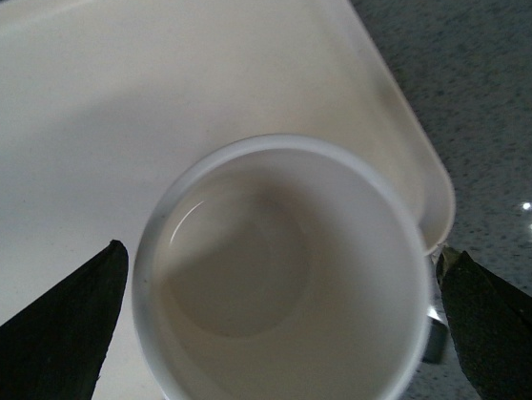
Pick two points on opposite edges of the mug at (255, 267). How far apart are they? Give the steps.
Actual size ≈ 8.7 cm
Edges: (134, 267), (428, 267)
Size in the image = 428 - 134 = 294 px
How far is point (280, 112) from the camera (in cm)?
21.6
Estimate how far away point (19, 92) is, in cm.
19.5
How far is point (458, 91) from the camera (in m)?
0.23
